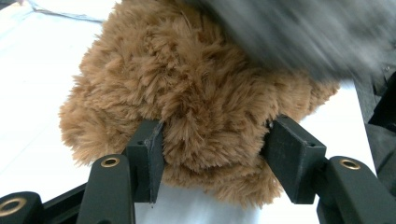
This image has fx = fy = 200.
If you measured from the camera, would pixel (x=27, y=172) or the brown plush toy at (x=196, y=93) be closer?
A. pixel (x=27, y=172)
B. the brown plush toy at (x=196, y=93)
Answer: B
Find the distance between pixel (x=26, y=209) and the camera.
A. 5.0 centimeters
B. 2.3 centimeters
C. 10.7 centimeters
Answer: A
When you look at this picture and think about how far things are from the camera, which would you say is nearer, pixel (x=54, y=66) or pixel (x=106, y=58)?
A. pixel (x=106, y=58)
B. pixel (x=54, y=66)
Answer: A
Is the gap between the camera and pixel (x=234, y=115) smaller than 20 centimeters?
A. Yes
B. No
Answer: A
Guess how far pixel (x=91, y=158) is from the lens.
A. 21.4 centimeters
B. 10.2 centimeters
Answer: B
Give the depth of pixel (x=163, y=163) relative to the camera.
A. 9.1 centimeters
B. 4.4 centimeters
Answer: A
